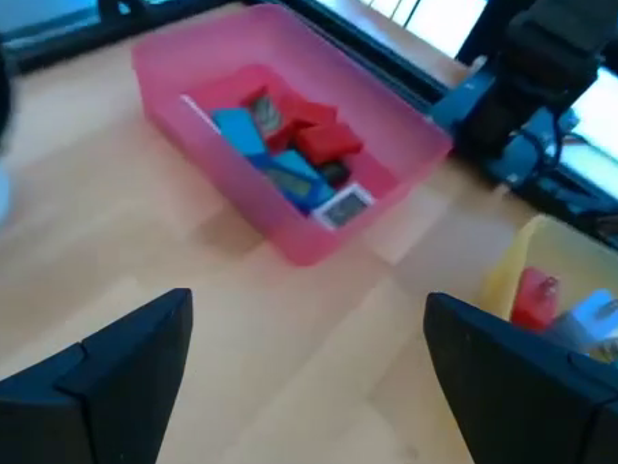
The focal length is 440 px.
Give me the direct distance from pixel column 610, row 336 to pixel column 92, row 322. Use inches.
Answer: Around 15.9 inches
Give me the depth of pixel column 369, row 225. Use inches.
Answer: Around 16.2 inches
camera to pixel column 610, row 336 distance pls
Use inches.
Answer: Around 15.0 inches
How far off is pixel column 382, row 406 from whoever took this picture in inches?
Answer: Around 12.7 inches
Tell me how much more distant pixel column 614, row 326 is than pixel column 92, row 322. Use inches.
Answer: Around 2.2 inches
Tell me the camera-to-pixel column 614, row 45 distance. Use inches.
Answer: Around 26.7 inches
